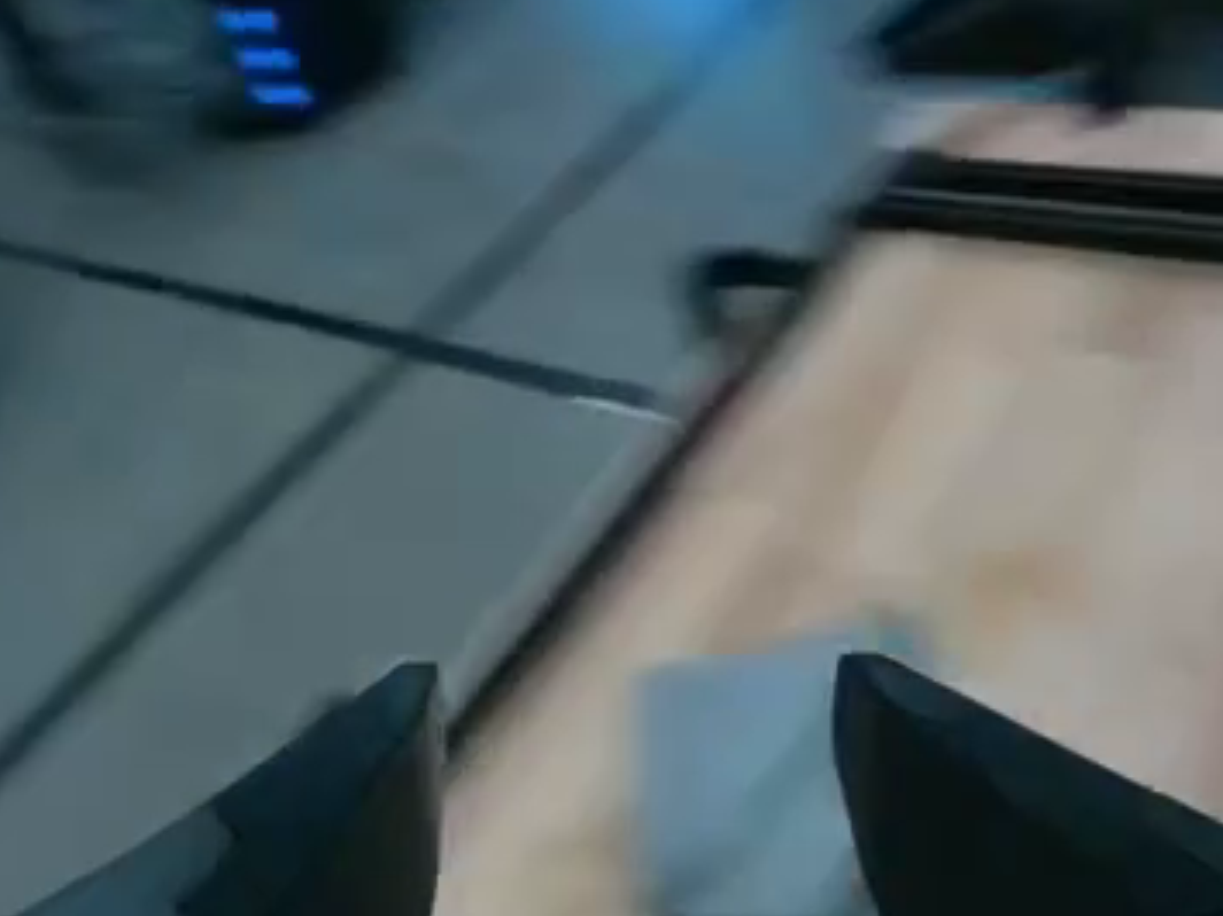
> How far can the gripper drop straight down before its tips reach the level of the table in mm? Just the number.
415
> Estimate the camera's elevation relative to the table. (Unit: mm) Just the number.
504
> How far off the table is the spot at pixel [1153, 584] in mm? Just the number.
0
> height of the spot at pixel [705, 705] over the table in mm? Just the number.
19
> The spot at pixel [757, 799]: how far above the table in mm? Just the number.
18
